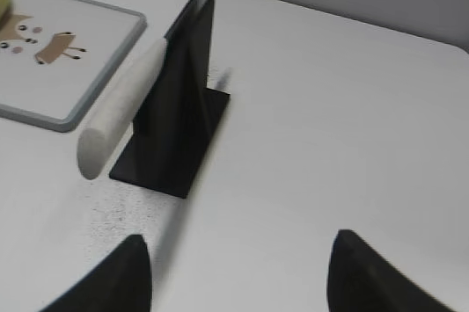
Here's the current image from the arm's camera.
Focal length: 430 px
### If the robot picked up the handle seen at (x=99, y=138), would it need to carry it left or right to reach the black stand seen at (x=178, y=118)?
right

### Compared with 0.046 m, is the handle wider? Write 1 for yes and 0 for no.
0

### i need to know: does the black stand seen at (x=178, y=118) go farther from the camera or closer to the camera when it's moved to the handle?
closer

